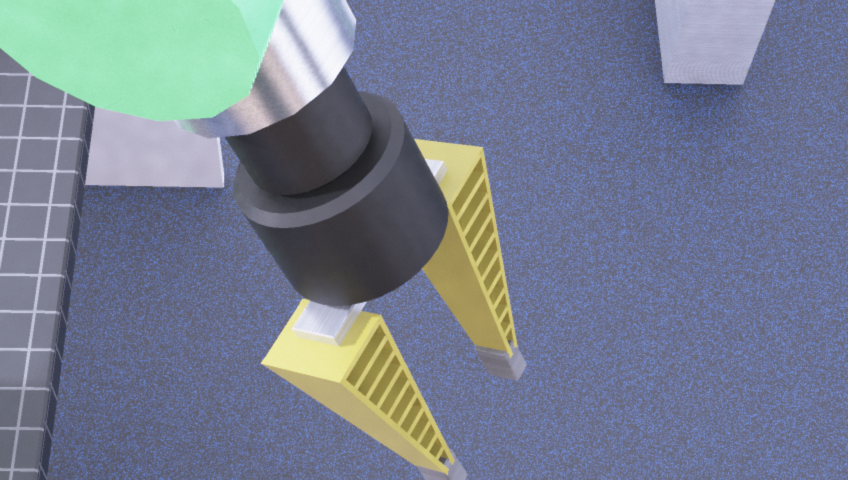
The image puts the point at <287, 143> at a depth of 0.51 meters.
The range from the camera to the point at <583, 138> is 2.05 meters.
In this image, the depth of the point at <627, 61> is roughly 2.13 meters.
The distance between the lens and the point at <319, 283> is 0.55 meters.
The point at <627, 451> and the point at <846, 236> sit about 0.45 meters from each other.
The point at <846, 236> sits 1.99 meters from the camera.
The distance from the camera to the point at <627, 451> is 1.82 meters.
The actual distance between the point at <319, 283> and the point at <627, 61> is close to 1.64 meters.
